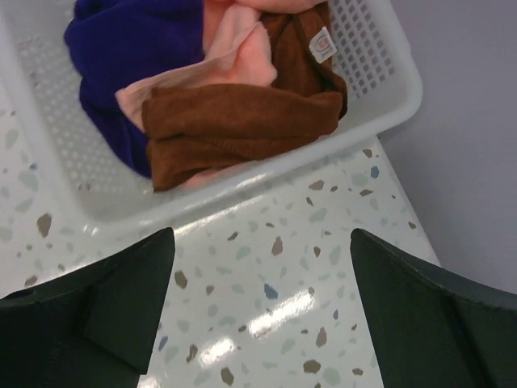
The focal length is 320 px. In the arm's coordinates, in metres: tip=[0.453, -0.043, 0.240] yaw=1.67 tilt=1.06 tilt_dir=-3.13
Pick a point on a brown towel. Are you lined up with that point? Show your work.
Brown towel: pixel (202, 128)
Where the gripper would land if lowered vertically: (234, 247)
Gap right in the picture ≈ -0.036 m
Gap up in the picture ≈ 0.104 m
Picture right, in the arm's axes = (cos(yaw), sin(yaw)) = (cos(1.67), sin(1.67)) = (-0.099, 0.995)
Picture up, in the arm's axes = (-sin(yaw), cos(yaw)) = (-0.995, -0.099)
Move = gap right · picture right + gap up · picture up = -0.036 · (-0.099, 0.995) + 0.104 · (-0.995, -0.099) = (-0.100, -0.046) m
Goal = tip + move = (0.453, -0.043) + (-0.100, -0.046) = (0.353, -0.089) m
Length of the move = √((-0.100)² + (-0.046)²) = 0.110 m
Lined up (within 0.02 m)? 0.110 ≥ 0.02, so no
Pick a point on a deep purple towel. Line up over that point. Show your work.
Deep purple towel: pixel (123, 42)
Where the gripper would land if lowered vertically: (234, 247)
Gap right in the picture ≈ -0.112 m
Gap up in the picture ≈ 0.187 m
Picture right, in the arm's axes = (cos(yaw), sin(yaw)) = (cos(1.67), sin(1.67)) = (-0.099, 0.995)
Picture up, in the arm's axes = (-sin(yaw), cos(yaw)) = (-0.995, -0.099)
Move = gap right · picture right + gap up · picture up = -0.112 · (-0.099, 0.995) + 0.187 · (-0.995, -0.099) = (-0.175, -0.130) m
Goal = tip + move = (0.453, -0.043) + (-0.175, -0.130) = (0.278, -0.173) m
Length of the move = √((-0.175)² + (-0.130)²) = 0.218 m
Lined up before the move (within 0.02 m)? 0.218 ≥ 0.02, so no
